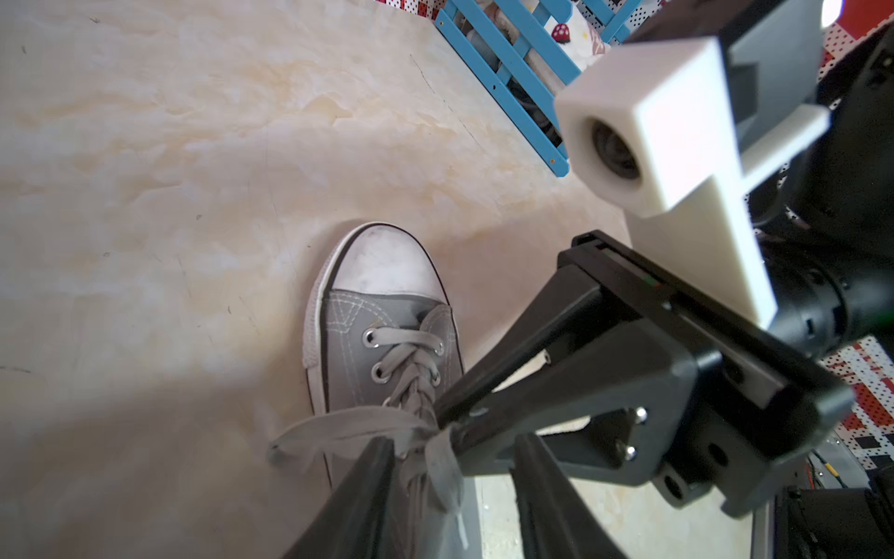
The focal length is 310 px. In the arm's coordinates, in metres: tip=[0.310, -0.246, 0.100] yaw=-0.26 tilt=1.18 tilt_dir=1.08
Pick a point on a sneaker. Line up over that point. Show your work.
Sneaker: pixel (380, 327)
Going straight down, the gripper lands at: (421, 464)
Offset right in the picture ~ -0.015 m
Offset up in the picture ~ 0.059 m
Picture right, in the arm's axes = (cos(yaw), sin(yaw)) = (cos(-0.26), sin(-0.26)) = (0.966, -0.257)
Picture up, in the arm's axes = (-sin(yaw), cos(yaw)) = (0.257, 0.966)
Move = offset right * picture right + offset up * picture up = -0.015 * (0.966, -0.257) + 0.059 * (0.257, 0.966) = (0.001, 0.061) m
Goal = tip + move = (0.310, -0.246) + (0.001, 0.061) = (0.311, -0.185) m
Length of the move = sqrt(0.001**2 + 0.061**2) = 0.061 m
Lined up before the move (within 0.02 m)? 0.061 >= 0.02, so no
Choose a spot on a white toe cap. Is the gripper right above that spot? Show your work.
White toe cap: pixel (386, 264)
Going straight down, the gripper lands at: (421, 464)
Offset right in the picture ~ -0.017 m
Offset up in the picture ~ 0.094 m
Picture right, in the arm's axes = (cos(yaw), sin(yaw)) = (cos(-0.26), sin(-0.26)) = (0.966, -0.257)
Picture up, in the arm's axes = (-sin(yaw), cos(yaw)) = (0.257, 0.966)
Move = offset right * picture right + offset up * picture up = -0.017 * (0.966, -0.257) + 0.094 * (0.257, 0.966) = (0.008, 0.095) m
Goal = tip + move = (0.310, -0.246) + (0.008, 0.095) = (0.318, -0.151) m
Length of the move = sqrt(0.008**2 + 0.095**2) = 0.095 m
Lined up (within 0.02 m)? 0.095 >= 0.02, so no
